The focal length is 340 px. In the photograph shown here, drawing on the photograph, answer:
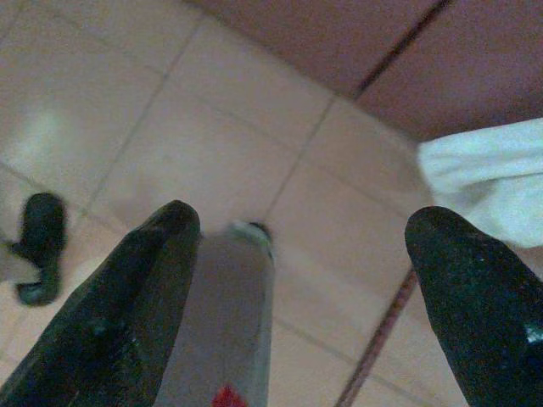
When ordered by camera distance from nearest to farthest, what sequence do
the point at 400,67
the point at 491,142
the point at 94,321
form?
the point at 94,321 → the point at 491,142 → the point at 400,67

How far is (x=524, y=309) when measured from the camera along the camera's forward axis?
0.06 metres

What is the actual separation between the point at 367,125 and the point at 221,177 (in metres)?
0.29

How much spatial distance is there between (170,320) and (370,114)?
64.0 cm

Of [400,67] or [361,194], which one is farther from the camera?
[361,194]

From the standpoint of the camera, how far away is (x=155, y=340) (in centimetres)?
6.8

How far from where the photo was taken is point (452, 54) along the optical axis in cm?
39.3

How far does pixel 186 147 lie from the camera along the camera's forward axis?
632 millimetres

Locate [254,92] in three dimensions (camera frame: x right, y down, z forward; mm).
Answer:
(-30, -201, 638)

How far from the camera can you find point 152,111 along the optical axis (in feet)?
2.06

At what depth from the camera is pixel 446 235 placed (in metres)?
0.08

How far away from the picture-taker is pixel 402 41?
41.6 cm

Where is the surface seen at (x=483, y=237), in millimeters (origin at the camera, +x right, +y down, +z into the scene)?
(47, 8, 76)

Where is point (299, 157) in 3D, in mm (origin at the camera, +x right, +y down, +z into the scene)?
(55, -83, 653)

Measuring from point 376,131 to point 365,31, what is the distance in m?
0.25

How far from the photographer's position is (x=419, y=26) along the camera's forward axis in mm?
383

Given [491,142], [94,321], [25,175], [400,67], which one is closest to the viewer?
[94,321]

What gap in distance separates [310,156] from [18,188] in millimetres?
527

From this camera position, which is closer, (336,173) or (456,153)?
(456,153)

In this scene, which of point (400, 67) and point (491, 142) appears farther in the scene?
point (400, 67)

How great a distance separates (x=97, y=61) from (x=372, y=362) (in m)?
0.76

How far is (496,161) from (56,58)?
2.313ft

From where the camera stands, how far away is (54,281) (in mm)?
618
